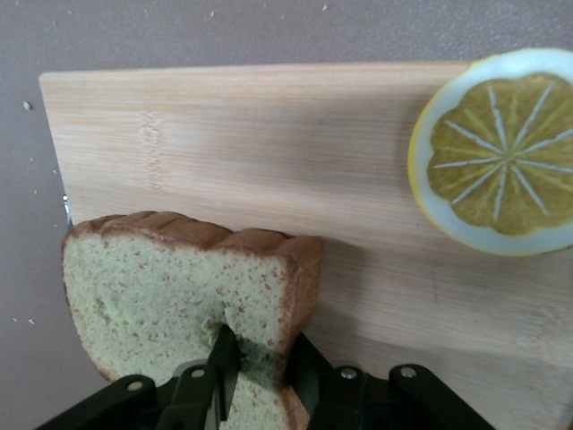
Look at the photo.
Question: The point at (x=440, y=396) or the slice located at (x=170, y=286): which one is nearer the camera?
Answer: point at (x=440, y=396)

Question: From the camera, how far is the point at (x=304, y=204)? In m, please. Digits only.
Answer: 0.135

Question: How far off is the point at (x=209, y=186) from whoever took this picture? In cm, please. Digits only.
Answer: 15.1

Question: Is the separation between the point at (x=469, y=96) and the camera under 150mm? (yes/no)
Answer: yes

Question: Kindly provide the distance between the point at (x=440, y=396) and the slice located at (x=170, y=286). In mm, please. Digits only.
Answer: 111

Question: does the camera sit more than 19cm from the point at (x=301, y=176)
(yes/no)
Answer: no

